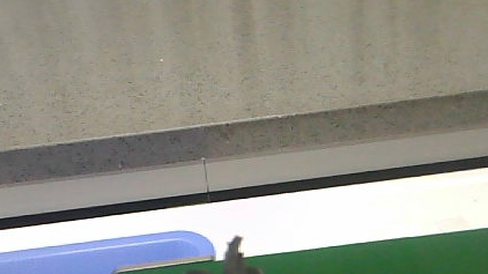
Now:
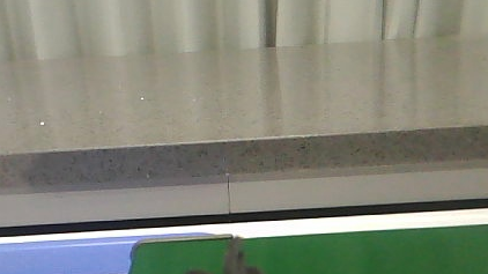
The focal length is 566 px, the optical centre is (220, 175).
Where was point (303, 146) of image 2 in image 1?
[281, 125]
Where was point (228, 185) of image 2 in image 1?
[205, 166]
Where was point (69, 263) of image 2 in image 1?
[48, 273]
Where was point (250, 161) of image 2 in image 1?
[226, 143]
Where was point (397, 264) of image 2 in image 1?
out of view
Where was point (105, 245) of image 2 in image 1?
[83, 254]
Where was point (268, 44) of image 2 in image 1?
out of view
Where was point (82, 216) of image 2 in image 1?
[56, 207]
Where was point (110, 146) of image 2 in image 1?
[76, 138]
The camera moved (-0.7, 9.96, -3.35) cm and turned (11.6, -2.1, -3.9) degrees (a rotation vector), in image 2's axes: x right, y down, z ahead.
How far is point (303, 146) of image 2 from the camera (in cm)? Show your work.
Match in image 1: (281, 125)
Lens distortion: small
With the camera's turn undone = (281, 125) rotated by (-11.6, 2.1, 3.9) degrees = (302, 245)
Disparity in y = 245 - 146 = 99 px
Pixels from centre = 245 - 175 = 70 px
Depth = (focal length · move down - pixels from centre · move ahead) / disparity = (566 · 9.96 - 70 · (-3.35)) / 99 = (5637.36 - (-234.5)) / 99 = 5871.86 / 99 = 59.3 cm
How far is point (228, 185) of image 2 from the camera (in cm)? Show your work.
Match in image 1: (205, 166)
Lens distortion: small
With the camera's turn undone = (205, 166) rotated by (-11.6, 2.1, 3.9) degrees = (222, 281)
Disparity in y = 281 - 185 = 96 px
Pixels from centre = 281 - 175 = 106 px
Depth = (focal length · move down - pixels from centre · move ahead) / disparity = (566 · 9.96 - 106 · (-3.35)) / 96 = (5637.36 - (-355.1)) / 96 = 5992.46 / 96 = 62.4 cm
